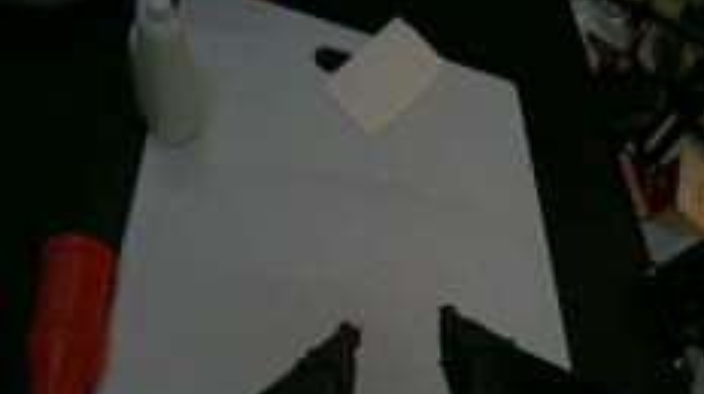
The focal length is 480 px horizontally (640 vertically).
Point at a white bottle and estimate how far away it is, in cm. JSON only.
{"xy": [162, 71], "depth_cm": 23.0}
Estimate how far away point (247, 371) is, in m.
0.23
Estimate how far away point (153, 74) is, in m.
0.23
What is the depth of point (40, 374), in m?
0.18
